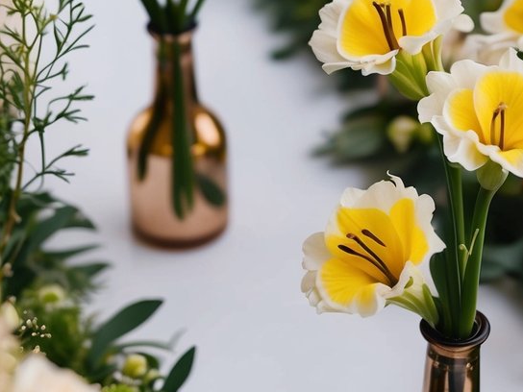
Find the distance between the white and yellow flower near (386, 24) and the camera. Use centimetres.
The depth is 85.5cm.
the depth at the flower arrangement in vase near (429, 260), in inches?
Around 34.6in.
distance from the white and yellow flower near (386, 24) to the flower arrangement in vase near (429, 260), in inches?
It comes to 4.3in.
